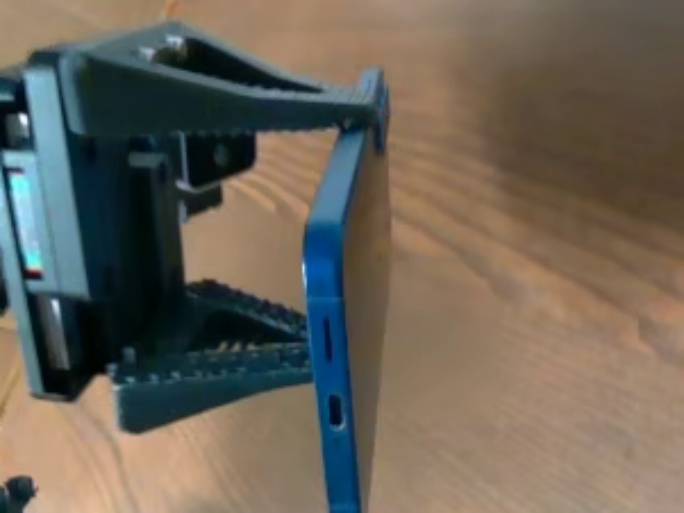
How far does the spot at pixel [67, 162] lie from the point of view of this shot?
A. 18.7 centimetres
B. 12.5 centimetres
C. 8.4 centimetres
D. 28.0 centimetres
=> A
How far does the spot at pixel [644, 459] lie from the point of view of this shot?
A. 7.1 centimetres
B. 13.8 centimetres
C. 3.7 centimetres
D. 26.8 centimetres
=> D
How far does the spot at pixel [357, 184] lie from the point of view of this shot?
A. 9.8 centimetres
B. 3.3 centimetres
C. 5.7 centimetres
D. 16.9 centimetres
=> D
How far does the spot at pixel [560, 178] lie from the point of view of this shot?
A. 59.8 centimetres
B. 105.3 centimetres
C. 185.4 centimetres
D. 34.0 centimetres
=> D
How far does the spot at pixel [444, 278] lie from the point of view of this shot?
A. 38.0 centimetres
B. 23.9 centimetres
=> A
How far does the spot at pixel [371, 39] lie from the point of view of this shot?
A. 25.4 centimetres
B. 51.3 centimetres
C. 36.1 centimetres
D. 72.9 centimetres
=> B
